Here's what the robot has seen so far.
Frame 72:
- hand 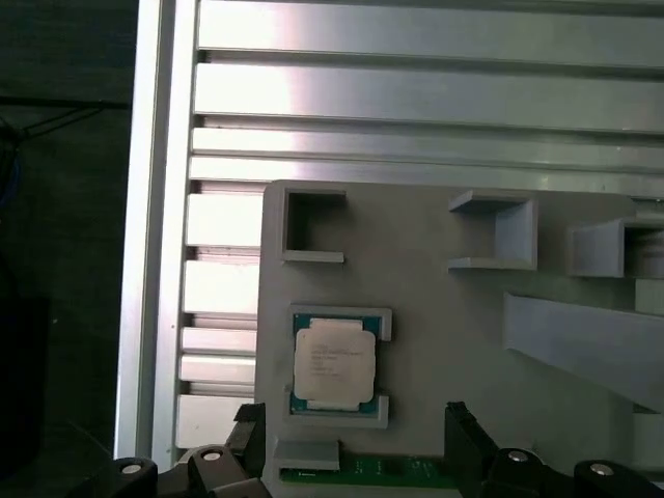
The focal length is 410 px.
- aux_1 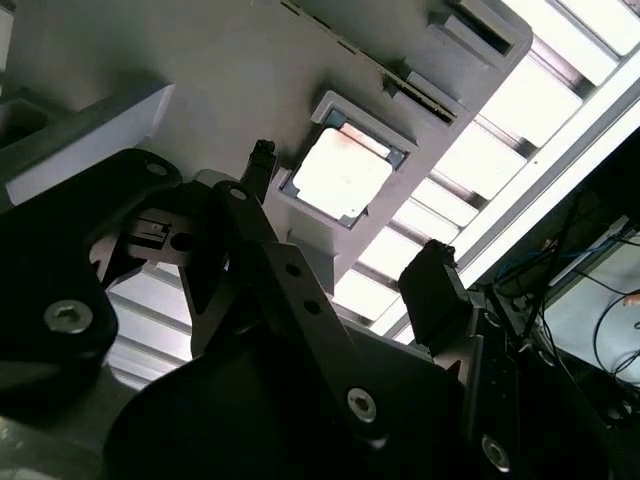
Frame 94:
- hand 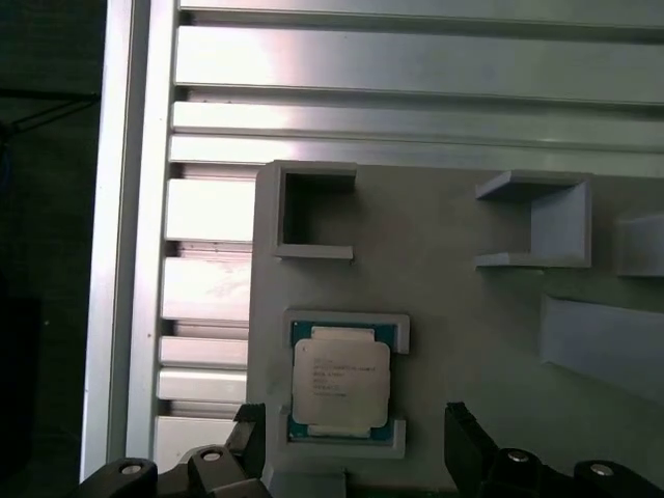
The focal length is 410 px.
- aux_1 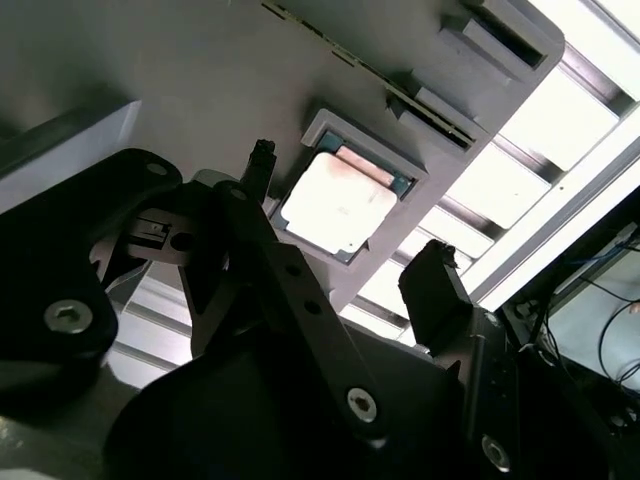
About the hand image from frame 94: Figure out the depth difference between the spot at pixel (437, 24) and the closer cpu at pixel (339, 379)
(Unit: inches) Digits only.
1.2
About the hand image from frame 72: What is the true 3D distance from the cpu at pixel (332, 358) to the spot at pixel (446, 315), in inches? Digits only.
2.8
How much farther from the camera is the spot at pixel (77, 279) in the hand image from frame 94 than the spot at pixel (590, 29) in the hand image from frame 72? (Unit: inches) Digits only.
32.4
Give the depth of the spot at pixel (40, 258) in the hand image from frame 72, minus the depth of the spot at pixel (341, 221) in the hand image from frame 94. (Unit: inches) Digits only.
35.9
